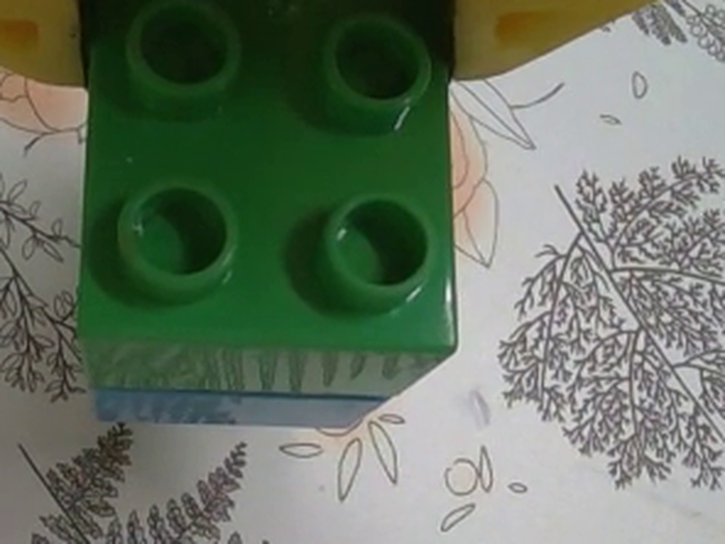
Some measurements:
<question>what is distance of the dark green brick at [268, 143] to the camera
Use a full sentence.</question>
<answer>The estimated depth of the dark green brick at [268, 143] from the camera is 8.1 centimeters.</answer>
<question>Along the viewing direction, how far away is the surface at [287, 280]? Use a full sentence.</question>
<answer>The range from the camera to the surface at [287, 280] is 7.8 centimeters.</answer>
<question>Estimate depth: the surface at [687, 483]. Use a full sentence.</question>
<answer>The camera is separated from the surface at [687, 483] by 16.8 centimeters.</answer>
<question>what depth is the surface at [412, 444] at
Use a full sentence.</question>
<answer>Along the camera's viewing axis, the surface at [412, 444] is 15.8 centimeters out.</answer>
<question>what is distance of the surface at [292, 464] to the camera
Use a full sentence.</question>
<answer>The surface at [292, 464] has a depth from the camera of 15.2 centimeters.</answer>
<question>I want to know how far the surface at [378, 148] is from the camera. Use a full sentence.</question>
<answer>The distance from the camera to the surface at [378, 148] comes out to 8.3 centimeters.</answer>
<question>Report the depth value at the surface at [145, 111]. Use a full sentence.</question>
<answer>In this image, the depth of the surface at [145, 111] is roughly 8.0 centimeters.</answer>
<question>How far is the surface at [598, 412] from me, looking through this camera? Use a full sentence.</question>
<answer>The surface at [598, 412] lies at roughly 16.8 centimeters from the camera.</answer>
